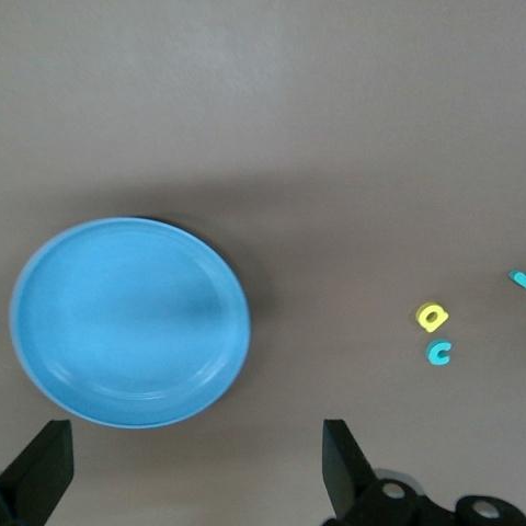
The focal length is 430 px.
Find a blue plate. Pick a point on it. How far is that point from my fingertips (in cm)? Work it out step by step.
Where the fingertips would meet: at (199, 428), depth ≈ 16.4 cm
Blue plate: at (130, 321), depth ≈ 37.6 cm
Forward = object depth − fingertip depth = 37.6 − 16.4 = 21.2 cm
Right of the fingertips ≈ -7.4 cm
Down from the fingertips ≈ -1.5 cm
Straight-line distance = √(forward² + right² + down²) = √(21.2² + (-7.4)² + (-1.5)²) = 22.5 cm
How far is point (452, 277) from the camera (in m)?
0.390
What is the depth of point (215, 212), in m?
0.356
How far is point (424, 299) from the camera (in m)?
0.395
